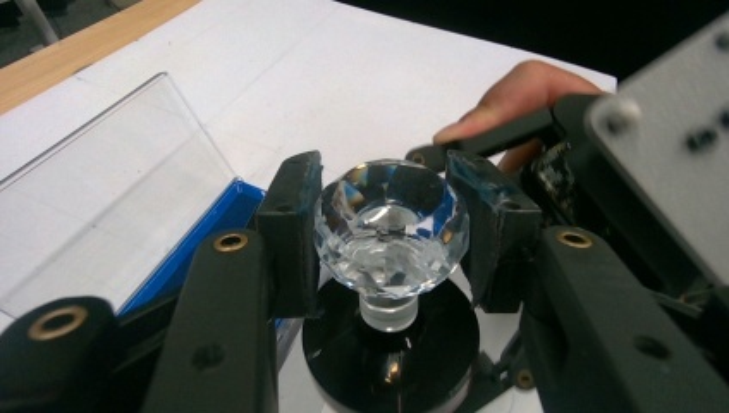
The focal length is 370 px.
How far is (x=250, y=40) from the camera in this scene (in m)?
0.416

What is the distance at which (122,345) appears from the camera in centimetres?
6.5

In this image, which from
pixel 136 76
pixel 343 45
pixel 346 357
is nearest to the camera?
pixel 346 357

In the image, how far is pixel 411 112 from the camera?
0.358 metres

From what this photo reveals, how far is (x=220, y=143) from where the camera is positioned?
314 mm

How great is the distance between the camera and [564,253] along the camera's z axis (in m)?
0.073

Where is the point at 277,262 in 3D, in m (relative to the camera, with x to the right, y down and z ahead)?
(-0.020, 0.012, 0.084)

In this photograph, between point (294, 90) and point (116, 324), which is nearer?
point (116, 324)

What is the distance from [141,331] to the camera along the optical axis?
69 mm

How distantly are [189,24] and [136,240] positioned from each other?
295 millimetres

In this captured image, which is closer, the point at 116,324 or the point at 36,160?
the point at 116,324

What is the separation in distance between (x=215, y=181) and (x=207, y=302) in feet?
0.762

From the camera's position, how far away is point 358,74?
0.391 meters

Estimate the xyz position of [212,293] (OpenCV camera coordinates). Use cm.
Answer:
(-2.6, 1.5, 6.4)

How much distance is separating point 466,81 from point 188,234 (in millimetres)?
314

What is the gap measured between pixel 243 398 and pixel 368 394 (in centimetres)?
8.9

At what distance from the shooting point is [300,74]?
382mm

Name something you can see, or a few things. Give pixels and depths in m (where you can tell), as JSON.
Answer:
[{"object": "blue tray", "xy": [214, 221], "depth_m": 0.244}, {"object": "clear upright lid", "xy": [110, 183]}, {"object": "faceted crystal knob", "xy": [391, 226]}]
